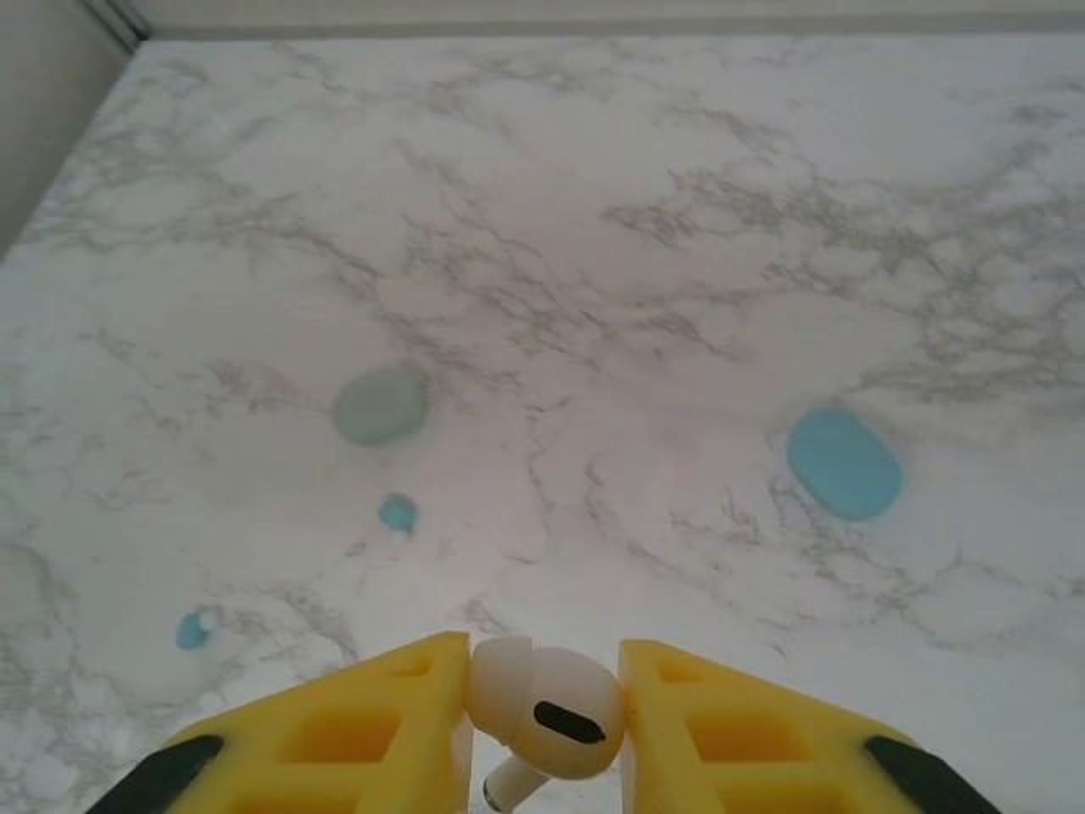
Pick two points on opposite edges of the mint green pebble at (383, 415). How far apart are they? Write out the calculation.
Actual span ≈ 4.4 cm
Edges: (368, 374), (392, 439)
Apparent span = √((392 - 368)² + (439 - 374)²) = 69 px
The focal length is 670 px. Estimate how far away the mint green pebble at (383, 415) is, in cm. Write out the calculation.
Depth = focal length × actual span / apparent span = 670 × 4.4 / 69 = 42.7 cm
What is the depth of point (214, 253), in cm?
54.1
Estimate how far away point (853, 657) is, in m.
0.320
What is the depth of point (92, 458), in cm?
49.0
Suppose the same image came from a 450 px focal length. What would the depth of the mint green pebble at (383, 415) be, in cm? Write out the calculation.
Depth = focal length × actual span / apparent span = 450 × 4.4 / 69 = 28.7 cm
